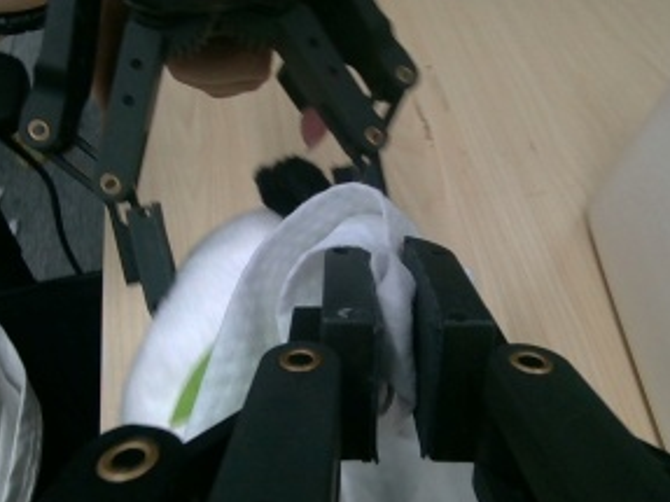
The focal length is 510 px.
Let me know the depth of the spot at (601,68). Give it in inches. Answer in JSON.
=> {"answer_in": 18.3}
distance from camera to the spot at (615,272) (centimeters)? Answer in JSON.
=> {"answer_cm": 33.8}
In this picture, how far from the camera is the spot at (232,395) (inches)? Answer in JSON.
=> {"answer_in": 4.3}
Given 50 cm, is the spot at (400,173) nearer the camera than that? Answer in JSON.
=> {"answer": true}
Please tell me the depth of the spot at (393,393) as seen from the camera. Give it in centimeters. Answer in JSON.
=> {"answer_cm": 8.9}
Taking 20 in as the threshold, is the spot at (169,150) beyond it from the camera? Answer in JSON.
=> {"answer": false}
